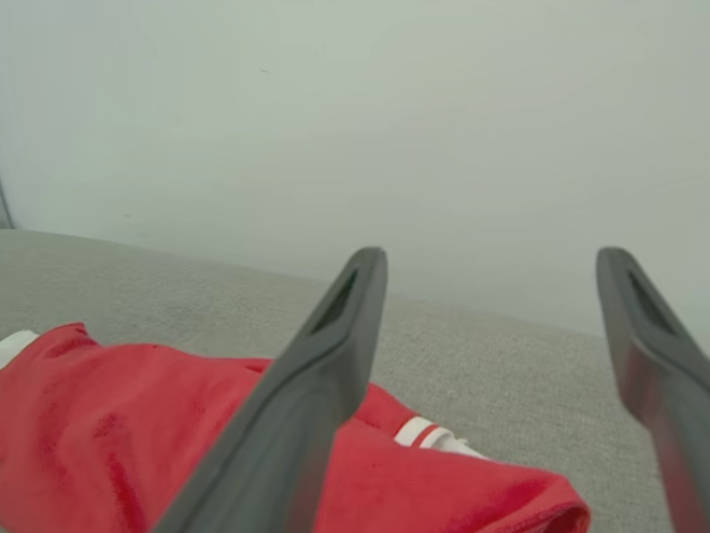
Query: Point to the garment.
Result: <119, 452>
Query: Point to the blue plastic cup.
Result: The camera can't see the blue plastic cup from here.
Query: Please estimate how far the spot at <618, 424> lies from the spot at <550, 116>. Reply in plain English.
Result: About 0.336 m, straight-line.
